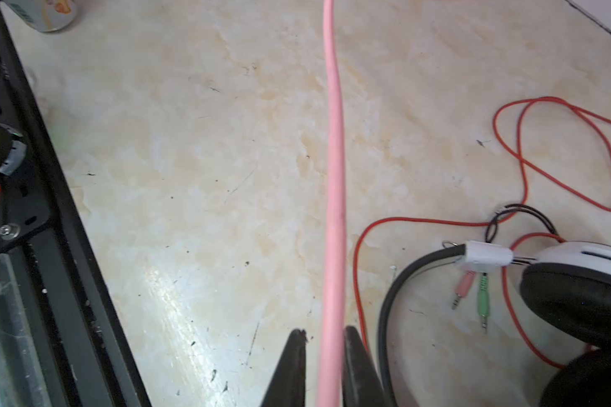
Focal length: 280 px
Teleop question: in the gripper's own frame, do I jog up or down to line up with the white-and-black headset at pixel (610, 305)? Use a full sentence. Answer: To aim directly at the white-and-black headset at pixel (610, 305), the end effector must shift, in its own frame, down.
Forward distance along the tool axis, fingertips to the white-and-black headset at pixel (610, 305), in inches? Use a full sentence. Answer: Along where the gripper points, the separation between its tips and the white-and-black headset at pixel (610, 305) is 2.8 inches.
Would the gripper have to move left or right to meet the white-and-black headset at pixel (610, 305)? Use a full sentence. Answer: To bring the tool in line with the white-and-black headset at pixel (610, 305), nudge it right.
